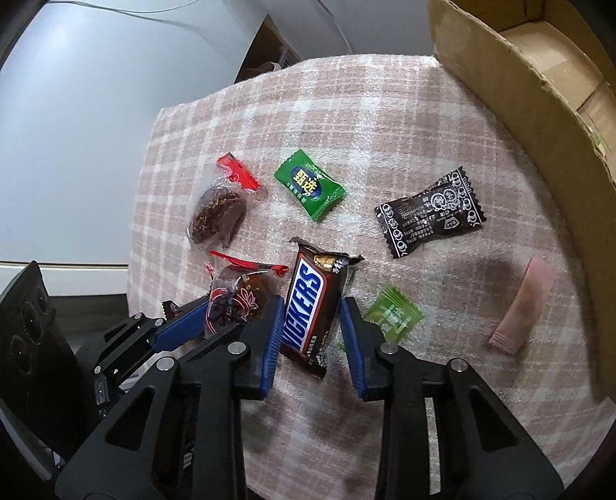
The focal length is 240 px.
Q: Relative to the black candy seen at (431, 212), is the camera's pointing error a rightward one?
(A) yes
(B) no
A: (B) no
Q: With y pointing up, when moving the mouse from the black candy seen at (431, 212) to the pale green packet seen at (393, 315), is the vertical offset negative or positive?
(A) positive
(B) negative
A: (B) negative
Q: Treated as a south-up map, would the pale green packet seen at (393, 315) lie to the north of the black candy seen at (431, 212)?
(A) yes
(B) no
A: (A) yes
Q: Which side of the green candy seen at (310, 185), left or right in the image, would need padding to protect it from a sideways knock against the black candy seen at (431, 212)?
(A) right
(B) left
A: (A) right
